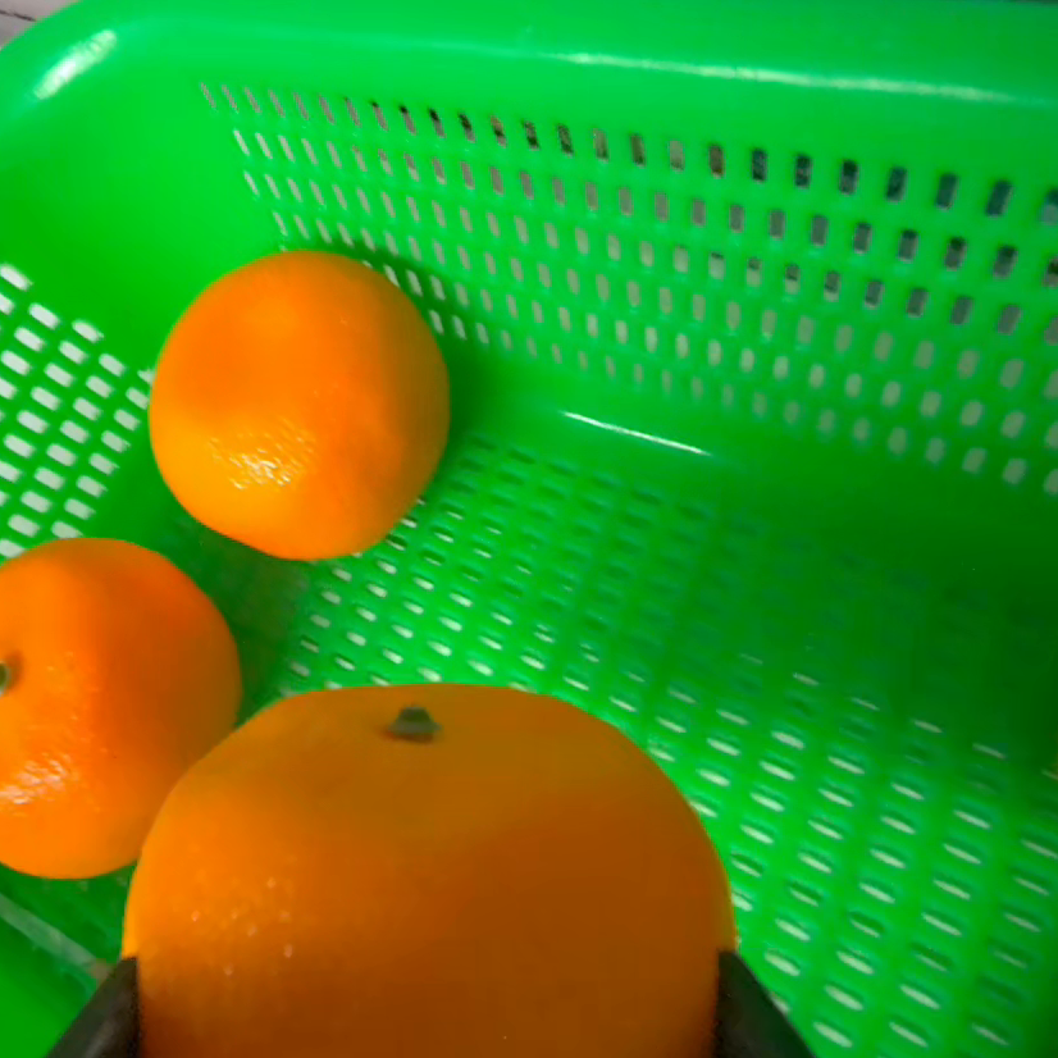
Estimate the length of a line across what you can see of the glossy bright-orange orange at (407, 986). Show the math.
Physical span: about 5.6 cm
Endpoints: (138, 986), (716, 986)
Apparent span = 716 - 138 = 578 px
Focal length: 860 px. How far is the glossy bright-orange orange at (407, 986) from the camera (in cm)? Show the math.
Depth = focal length * physical span / apparent span = 860 * 5.6 / 578 = 8.3 cm
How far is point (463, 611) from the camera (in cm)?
22.3
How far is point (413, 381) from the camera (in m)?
0.204
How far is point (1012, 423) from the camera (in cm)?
16.5
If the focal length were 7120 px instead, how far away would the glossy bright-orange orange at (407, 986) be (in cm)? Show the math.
Depth = focal length * physical span / apparent span = 7120 * 5.6 / 578 = 69.0 cm
